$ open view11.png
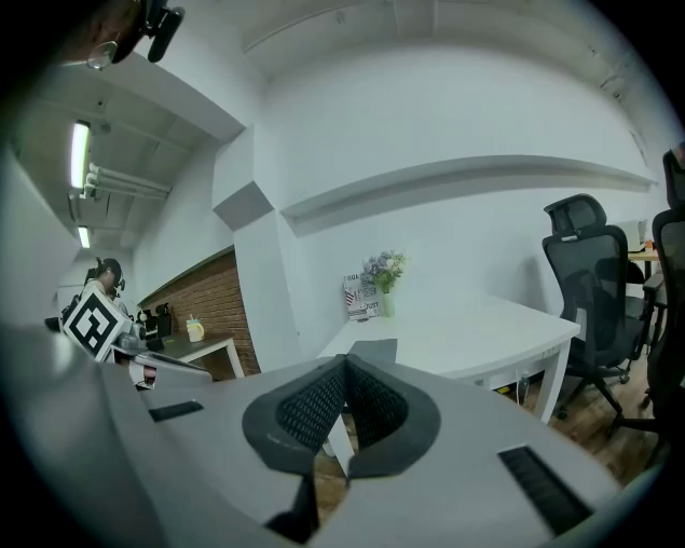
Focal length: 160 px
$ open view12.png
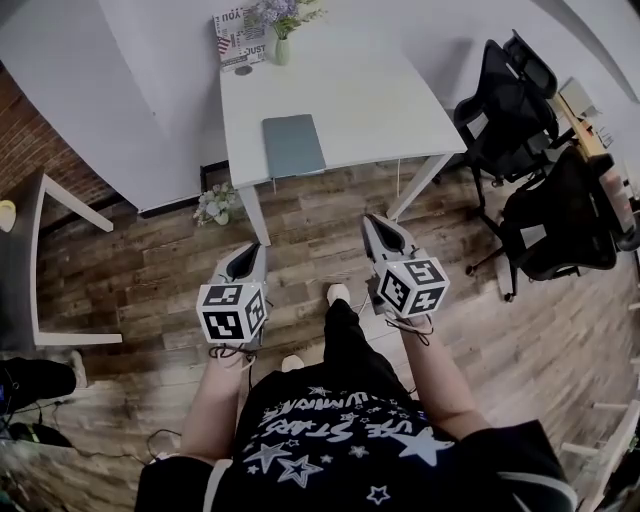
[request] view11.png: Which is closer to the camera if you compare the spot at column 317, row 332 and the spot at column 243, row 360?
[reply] Closer: the spot at column 317, row 332
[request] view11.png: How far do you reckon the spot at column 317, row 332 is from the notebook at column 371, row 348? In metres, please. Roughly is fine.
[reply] That's roughly 0.62 m.
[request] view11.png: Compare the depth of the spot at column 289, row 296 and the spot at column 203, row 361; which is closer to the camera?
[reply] The spot at column 289, row 296 is nearer.
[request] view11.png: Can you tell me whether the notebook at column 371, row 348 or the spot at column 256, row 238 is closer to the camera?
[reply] the notebook at column 371, row 348
